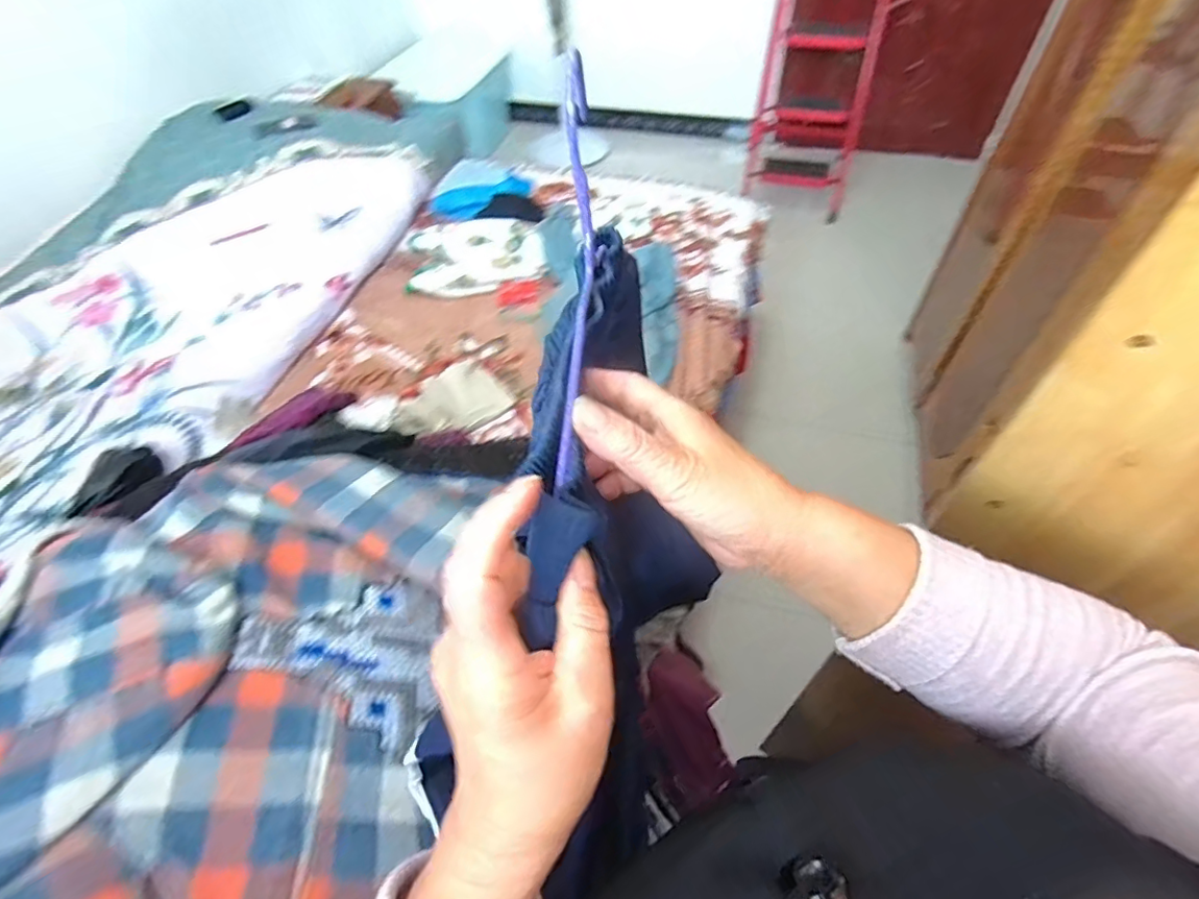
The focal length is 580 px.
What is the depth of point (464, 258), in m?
1.370
